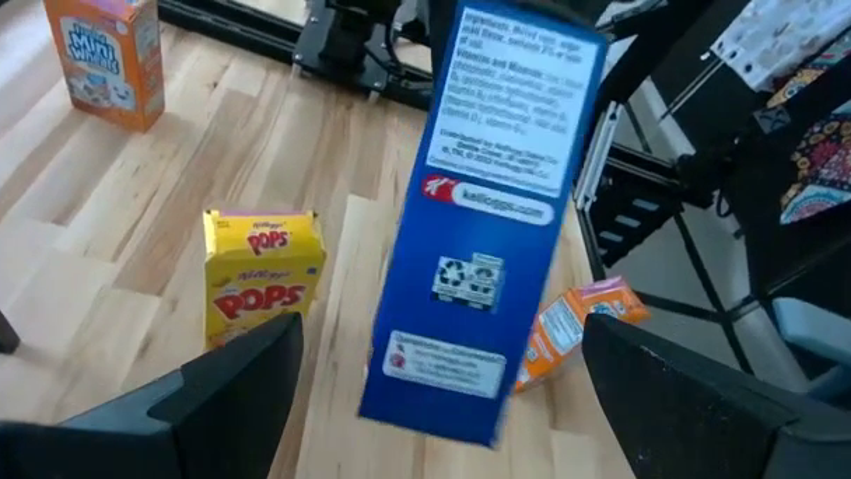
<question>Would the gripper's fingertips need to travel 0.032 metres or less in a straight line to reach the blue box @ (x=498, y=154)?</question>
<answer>no</answer>
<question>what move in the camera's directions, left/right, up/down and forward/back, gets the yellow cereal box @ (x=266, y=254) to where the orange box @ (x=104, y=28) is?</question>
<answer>0.166 metres to the left, 0.188 metres up, 0.095 metres forward</answer>
